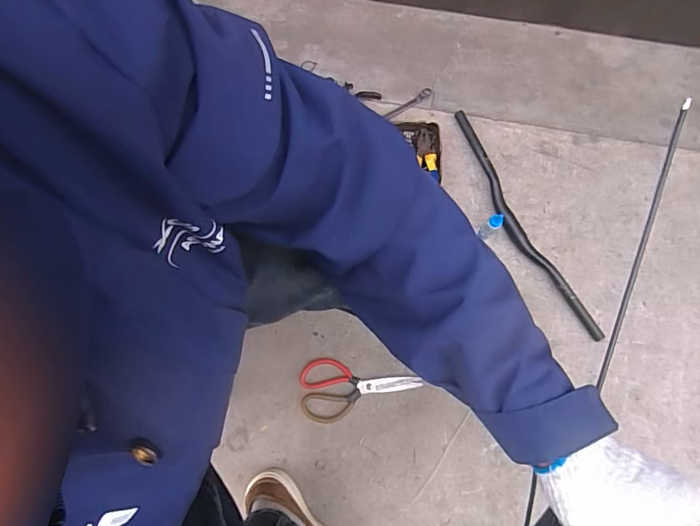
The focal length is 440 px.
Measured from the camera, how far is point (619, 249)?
0.906 meters

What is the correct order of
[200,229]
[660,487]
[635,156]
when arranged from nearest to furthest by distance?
[200,229] → [660,487] → [635,156]

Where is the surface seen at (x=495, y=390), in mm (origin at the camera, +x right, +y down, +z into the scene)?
(105, 91, 317)

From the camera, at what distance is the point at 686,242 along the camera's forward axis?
0.905m

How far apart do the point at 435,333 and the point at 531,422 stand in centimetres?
9.2

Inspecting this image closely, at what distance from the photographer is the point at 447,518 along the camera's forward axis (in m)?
0.835

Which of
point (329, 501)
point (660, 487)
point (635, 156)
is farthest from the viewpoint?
point (635, 156)

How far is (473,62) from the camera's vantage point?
1022 mm

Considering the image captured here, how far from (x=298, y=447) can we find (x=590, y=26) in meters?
1.116

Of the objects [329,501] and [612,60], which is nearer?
[329,501]

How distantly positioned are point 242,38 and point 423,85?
33.35 inches

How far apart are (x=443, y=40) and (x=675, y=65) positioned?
1.708ft

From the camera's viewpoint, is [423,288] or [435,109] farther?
[435,109]

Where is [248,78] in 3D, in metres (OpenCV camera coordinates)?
(-0.056, -0.101, 0.244)

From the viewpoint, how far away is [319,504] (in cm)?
84.4

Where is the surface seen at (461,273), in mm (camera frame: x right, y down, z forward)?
(80, 8, 315)

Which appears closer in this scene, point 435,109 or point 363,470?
point 363,470

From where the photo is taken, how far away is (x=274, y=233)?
0.298 metres

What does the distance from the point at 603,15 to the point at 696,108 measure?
0.975ft

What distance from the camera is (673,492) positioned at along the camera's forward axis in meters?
0.279

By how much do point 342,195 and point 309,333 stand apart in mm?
652

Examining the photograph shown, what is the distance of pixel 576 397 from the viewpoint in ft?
1.004

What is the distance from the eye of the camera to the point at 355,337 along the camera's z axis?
90.7 cm
